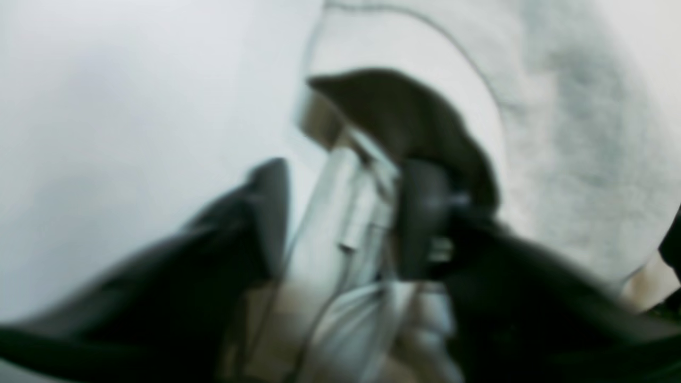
Operator: In three-dimensional space, how far apart are the spot at (x=146, y=35) and the spot at (x=167, y=108), in centimeters? No need to be exact. Use a full sentence.
Robot: The estimated distance from the spot at (x=167, y=108) to the spot at (x=146, y=35) is 2 cm.
Operator: I'd like the distance from the camera to the spot at (x=213, y=54). Use centimeters. No need to be exact. Use a full sentence.
Robot: Seen from the camera, the spot at (x=213, y=54) lies at a depth of 9 cm.
Operator: i need the depth for the spot at (x=60, y=136)
Use centimeters. No need to be exact. Use a full sentence.
Robot: By my estimate, the spot at (x=60, y=136) is 8 cm from the camera.
Operator: Work out how far the spot at (x=146, y=35) is from the camera's viewpoint. Use centimeters. No need to be exact. Use a full sentence.
Robot: From the lens, the spot at (x=146, y=35) is about 8 cm away.
Operator: I'm wondering how far the spot at (x=213, y=54) is from the spot at (x=60, y=136). Use centimeters. No need to be exact. Use a full sentence.
Robot: Measured in 3D, the distance from the spot at (x=60, y=136) to the spot at (x=213, y=54) is 5 cm.
Operator: What depth would a depth sensor at the camera report for the spot at (x=167, y=108), in centimeters? No need to be exact. Use a full sentence.
Robot: By my estimate, the spot at (x=167, y=108) is 8 cm from the camera.
